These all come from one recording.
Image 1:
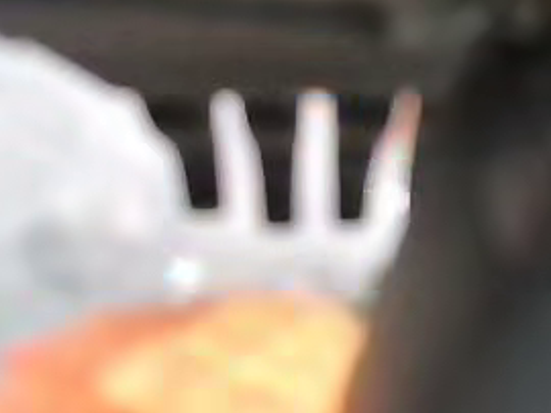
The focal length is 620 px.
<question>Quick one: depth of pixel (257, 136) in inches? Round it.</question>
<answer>5 inches</answer>
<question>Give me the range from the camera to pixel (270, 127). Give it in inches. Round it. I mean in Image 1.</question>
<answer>5 inches</answer>
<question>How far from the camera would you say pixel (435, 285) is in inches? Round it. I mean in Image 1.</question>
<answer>2 inches</answer>
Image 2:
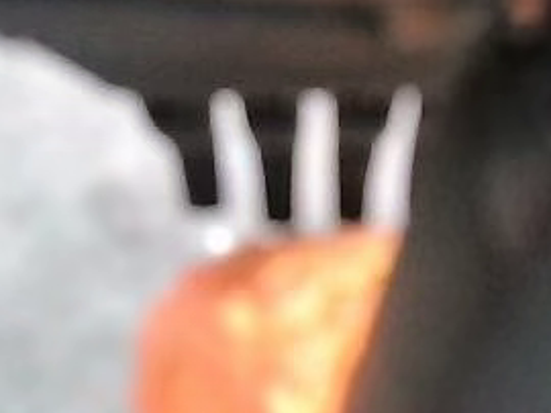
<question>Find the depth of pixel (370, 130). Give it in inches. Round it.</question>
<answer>5 inches</answer>
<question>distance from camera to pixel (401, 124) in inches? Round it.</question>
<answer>5 inches</answer>
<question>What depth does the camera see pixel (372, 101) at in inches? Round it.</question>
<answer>5 inches</answer>
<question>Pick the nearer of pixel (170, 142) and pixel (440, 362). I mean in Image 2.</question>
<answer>Pixel (440, 362)</answer>
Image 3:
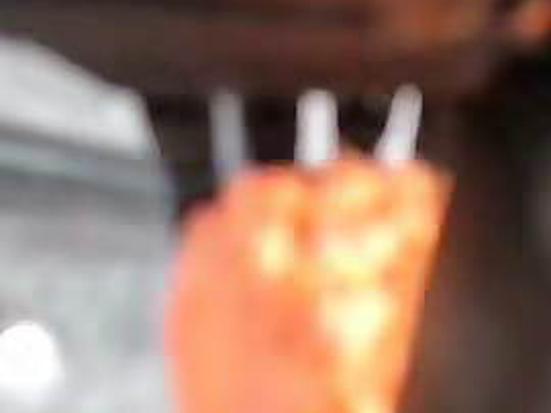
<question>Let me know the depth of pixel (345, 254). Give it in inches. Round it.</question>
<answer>5 inches</answer>
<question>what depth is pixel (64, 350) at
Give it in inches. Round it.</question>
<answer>24 inches</answer>
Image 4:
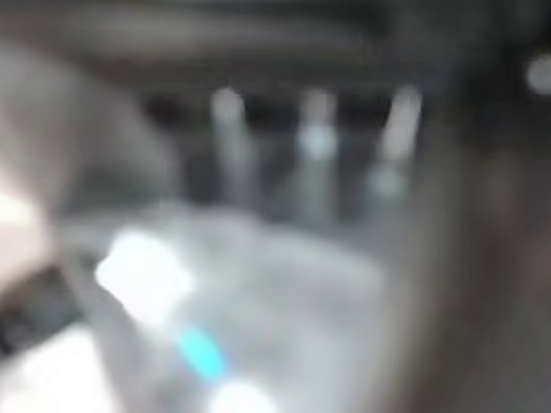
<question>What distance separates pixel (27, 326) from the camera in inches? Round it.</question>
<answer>19 inches</answer>
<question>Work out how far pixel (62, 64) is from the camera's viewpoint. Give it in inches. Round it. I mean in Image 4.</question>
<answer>3 inches</answer>
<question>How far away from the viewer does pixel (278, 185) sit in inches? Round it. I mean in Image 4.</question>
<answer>5 inches</answer>
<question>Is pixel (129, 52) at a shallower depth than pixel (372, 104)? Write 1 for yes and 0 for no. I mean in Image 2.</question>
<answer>1</answer>
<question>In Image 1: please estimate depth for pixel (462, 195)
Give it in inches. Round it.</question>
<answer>2 inches</answer>
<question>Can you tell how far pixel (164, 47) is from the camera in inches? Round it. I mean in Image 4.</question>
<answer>3 inches</answer>
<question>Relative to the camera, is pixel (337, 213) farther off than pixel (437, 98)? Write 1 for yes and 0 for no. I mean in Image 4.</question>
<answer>1</answer>
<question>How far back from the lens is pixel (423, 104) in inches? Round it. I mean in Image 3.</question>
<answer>5 inches</answer>
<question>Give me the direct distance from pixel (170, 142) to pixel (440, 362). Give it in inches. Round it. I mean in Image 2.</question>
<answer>3 inches</answer>
